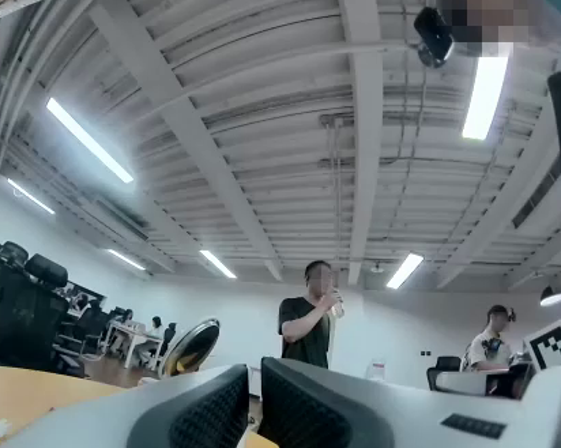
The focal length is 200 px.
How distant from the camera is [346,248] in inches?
140.91

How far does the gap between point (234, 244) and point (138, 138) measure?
2504 mm

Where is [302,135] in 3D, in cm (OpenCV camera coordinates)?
(22.6, -86.5, 200.0)

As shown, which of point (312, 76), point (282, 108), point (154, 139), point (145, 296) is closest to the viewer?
point (312, 76)

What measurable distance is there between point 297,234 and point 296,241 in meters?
0.212

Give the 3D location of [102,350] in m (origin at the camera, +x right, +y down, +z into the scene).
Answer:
(-3.750, 2.557, 2.843)

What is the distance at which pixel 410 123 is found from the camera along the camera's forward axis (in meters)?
1.725

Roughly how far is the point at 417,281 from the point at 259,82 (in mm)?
4378

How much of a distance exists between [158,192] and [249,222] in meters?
1.520

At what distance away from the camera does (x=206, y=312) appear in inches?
161.78

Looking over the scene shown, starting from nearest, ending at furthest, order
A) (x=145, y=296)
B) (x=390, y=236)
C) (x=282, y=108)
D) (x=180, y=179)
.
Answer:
(x=282, y=108), (x=180, y=179), (x=390, y=236), (x=145, y=296)

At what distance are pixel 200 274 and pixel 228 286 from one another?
2.617ft

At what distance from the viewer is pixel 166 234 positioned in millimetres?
3421

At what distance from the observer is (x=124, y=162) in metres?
2.372

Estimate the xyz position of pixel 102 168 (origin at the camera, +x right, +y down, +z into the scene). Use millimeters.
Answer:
(-2520, -936, 2373)

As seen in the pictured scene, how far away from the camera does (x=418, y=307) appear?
354.5 centimetres

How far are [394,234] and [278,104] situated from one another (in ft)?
8.192

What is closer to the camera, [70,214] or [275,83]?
[275,83]

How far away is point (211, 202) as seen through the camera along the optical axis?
9.790 ft

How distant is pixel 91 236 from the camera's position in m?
3.575

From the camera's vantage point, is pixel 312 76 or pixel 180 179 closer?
pixel 312 76

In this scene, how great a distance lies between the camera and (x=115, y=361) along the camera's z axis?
101.88 inches

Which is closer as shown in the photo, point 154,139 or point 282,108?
point 282,108
